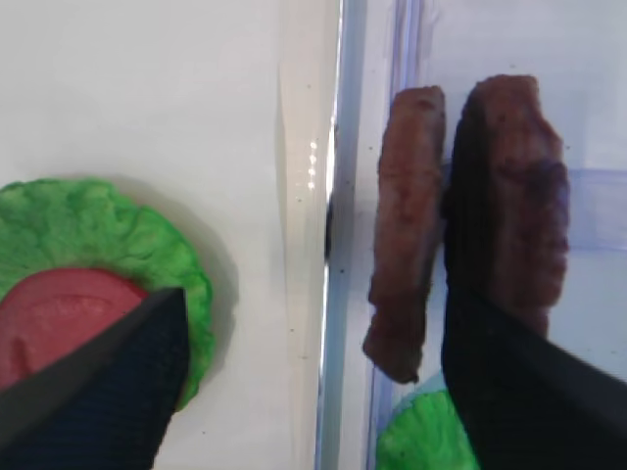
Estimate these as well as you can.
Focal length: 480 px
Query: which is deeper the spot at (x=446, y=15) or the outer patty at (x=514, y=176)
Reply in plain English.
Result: That would be the spot at (x=446, y=15).
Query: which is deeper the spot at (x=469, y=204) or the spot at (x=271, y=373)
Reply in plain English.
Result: That would be the spot at (x=271, y=373).
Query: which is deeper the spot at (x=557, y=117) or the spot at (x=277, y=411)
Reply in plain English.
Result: That would be the spot at (x=277, y=411).
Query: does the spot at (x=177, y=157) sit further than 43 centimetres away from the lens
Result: No
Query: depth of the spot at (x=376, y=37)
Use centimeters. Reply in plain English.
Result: I'd say 20 centimetres.
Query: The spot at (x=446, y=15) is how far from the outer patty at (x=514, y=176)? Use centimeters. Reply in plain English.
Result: It comes to 11 centimetres.
